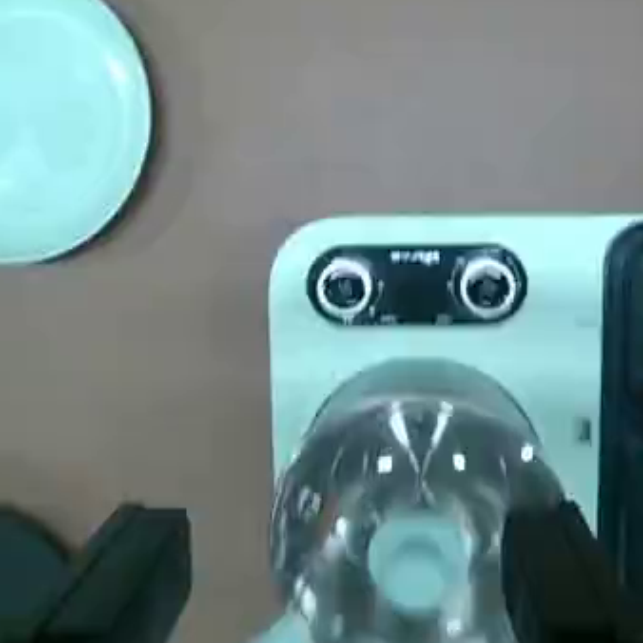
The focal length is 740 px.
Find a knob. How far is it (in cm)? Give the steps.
Location: (343, 284)
Edge pixels: (322, 309), (365, 266)
Apparent span = √((365 - 322)² + (309 - 266)²) = 61 px
Actual span ≈ 3.7 cm
Depth = focal length × actual span / apparent span = 740 × 3.7 / 61 = 44.9 cm
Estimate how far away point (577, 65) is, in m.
0.489
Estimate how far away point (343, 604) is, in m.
0.369
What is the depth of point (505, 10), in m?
0.487
